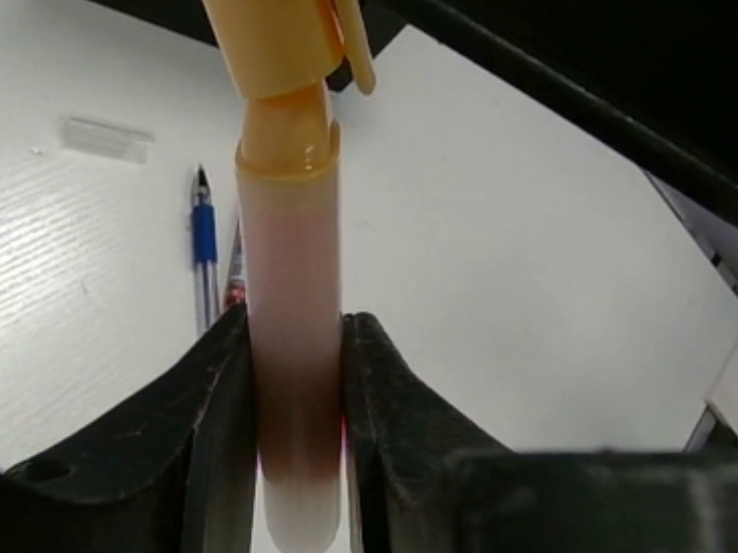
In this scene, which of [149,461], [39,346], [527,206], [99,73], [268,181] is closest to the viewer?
[149,461]

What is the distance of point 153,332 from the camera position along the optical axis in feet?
1.12

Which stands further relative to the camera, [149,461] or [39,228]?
[39,228]

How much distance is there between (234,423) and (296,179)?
1.21 inches

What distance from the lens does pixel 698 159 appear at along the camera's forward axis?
0.254 feet

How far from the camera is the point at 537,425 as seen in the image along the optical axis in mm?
454

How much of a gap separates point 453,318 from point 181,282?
16.3 centimetres

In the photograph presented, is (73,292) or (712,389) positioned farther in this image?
(712,389)

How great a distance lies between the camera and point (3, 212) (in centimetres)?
32.2

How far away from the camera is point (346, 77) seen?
0.46m

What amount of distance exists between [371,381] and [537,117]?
0.51 m

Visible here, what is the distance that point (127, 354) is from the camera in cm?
33.0

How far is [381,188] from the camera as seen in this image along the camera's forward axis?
458 mm

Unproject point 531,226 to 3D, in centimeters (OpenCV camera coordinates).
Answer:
(10.7, -3.4, 52.6)

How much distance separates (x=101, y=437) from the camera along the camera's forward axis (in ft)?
0.26

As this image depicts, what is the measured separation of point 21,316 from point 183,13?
0.18 metres

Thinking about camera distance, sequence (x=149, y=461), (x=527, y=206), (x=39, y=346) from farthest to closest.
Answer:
(x=527, y=206) → (x=39, y=346) → (x=149, y=461)

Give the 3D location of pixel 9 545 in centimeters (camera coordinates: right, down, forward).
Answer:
(-1.6, 1.2, 3.5)

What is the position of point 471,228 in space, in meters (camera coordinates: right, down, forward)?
(0.063, -0.030, 0.489)

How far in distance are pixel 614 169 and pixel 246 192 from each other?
55.8cm

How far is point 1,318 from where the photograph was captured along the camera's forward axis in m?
0.31

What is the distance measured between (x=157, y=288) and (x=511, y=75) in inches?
11.51
